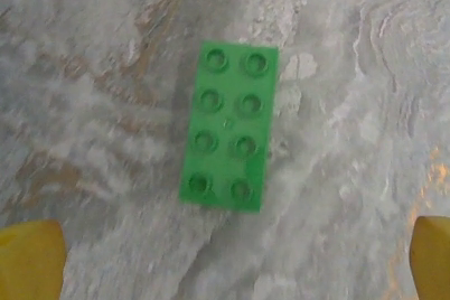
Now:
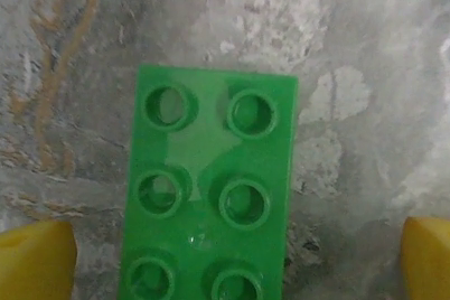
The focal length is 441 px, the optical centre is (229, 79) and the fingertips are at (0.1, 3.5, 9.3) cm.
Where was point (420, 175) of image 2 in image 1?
[341, 108]
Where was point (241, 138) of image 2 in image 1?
[250, 75]
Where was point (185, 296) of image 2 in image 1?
[220, 151]
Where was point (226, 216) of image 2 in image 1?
[241, 113]
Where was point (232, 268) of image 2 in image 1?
[243, 136]
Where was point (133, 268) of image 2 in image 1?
[195, 136]
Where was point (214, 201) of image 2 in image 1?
[236, 106]
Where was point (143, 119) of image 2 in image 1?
[205, 64]
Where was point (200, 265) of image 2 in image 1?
[228, 137]
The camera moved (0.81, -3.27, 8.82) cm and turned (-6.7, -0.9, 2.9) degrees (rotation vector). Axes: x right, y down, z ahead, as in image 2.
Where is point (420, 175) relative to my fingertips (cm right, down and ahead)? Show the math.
In image 1: (341, 108)
Lens distortion: small
With the camera's turn undone = (341, 108) rotated by (6.7, 0.9, -2.9) degrees = (348, 50)
Parallax in y = 50 − 175 = -125 px
Pixels from centre = 50 − 79 = -29 px
Depth = (focal length × move down − pixels from centre × move ahead) ÷ parallax = (441 × (-3.27) − (-29) × 8.82) ÷ (-125) = (-1442.07 − (-255.78)) ÷ (-125) = -1186.29 ÷ (-125) = 9.5 cm
Right of the camera = (x − centre x) × depth ÷ focal length = (420 − 229) × 9.5 ÷ 441 = 4.1 cm
Down from the camera = (y − centre y) × depth ÷ focal length = (175 − 79) × 9.5 ÷ 441 = 2.1 cm
Offset = (right, down, depth) − fingertips = (4.1, 2.1, 9.5) − (0.1, 3.5, 9.3) = (4.0, -1.4, 0.2) cm
Between the fingers? maybe
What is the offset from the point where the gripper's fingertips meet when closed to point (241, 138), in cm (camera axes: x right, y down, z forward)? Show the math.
In image 1: (250, 75)
Lens distortion: small
With the camera's turn undone = (250, 75) rotated by (6.7, 0.9, -2.9) degrees = (256, 22)
Parallax in y = 22 − 138 = -116 px
Pixels from centre = 22 − 79 = -57 px
Depth = (focal length × move down − pixels from centre × move ahead) ÷ parallax = (441 × (-3.27) − (-57) × 8.82) ÷ (-116) = (-1442.07 − (-502.74)) ÷ (-116) = -939.33 ÷ (-116) = 8.1 cm
Right of the camera = (x − centre x) × depth ÷ focal length = (241 − 229) × 8.1 ÷ 441 = 0.2 cm
Down from the camera = (y − centre y) × depth ÷ focal length = (138 − 79) × 8.1 ÷ 441 = 1.1 cm
Offset = (right, down, depth) − fingertips = (0.2, 1.1, 8.1) − (0.1, 3.5, 9.3) = (0.1, -2.4, -1.2) cm
Between the fingers? no
